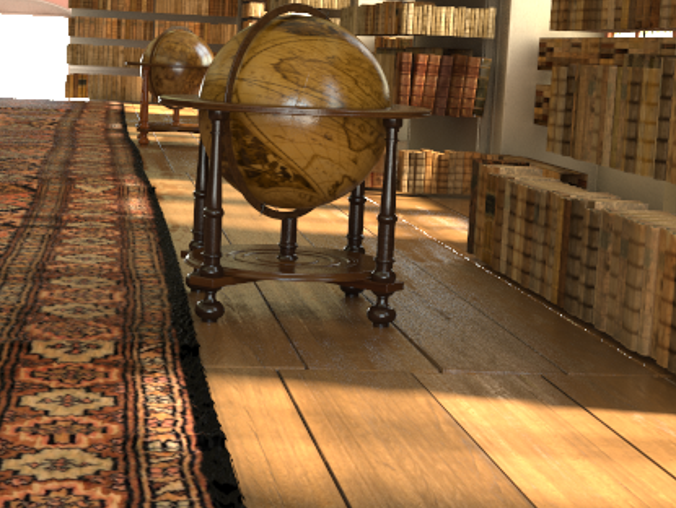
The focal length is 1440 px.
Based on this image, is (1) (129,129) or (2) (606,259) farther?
(1) (129,129)

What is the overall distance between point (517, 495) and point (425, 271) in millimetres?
4241

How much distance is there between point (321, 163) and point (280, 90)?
1.23 feet

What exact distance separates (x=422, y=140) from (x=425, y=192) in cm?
320

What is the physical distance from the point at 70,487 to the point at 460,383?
2.05 meters

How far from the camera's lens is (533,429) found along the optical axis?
16.1 feet

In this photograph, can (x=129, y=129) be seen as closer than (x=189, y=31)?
No

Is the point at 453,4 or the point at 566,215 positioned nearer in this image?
the point at 566,215

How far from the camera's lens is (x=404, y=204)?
12.0 m

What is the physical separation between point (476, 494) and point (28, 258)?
4.29 m

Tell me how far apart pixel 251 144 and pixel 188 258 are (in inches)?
27.8

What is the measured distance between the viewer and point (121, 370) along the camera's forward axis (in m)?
5.28

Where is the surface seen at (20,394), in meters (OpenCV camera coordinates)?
(-1.07, 0.48, 4.85)

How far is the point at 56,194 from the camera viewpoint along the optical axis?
36.4ft

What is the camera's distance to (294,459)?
4356 mm

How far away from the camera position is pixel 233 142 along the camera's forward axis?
644cm

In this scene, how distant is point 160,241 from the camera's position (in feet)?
28.7

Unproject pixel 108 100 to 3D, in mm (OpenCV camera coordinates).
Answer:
(-4593, -3077, 28660)

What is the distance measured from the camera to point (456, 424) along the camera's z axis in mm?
4881

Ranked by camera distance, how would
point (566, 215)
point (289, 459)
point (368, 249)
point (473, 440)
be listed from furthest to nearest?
point (368, 249) > point (566, 215) > point (473, 440) > point (289, 459)

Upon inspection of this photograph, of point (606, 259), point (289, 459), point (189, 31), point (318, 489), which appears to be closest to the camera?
point (318, 489)

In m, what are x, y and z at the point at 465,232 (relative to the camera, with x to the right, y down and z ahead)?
(0.90, -0.16, 10.30)

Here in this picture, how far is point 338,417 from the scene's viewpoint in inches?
193
